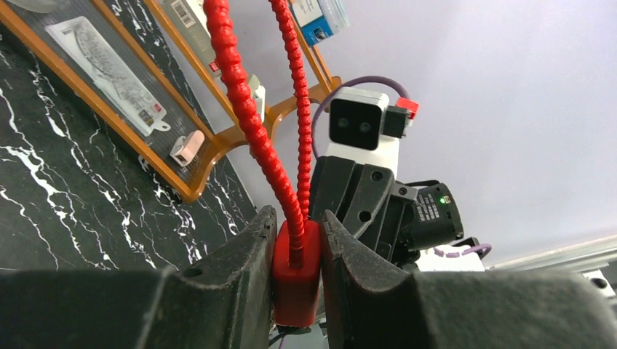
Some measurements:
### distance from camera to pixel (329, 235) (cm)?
10.9 cm

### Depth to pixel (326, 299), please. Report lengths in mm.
114 mm

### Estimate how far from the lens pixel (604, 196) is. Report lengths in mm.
663 mm

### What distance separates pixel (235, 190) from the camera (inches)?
27.8 in

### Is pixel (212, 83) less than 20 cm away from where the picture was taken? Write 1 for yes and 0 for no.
0

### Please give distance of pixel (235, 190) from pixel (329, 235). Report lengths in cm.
61.9 cm

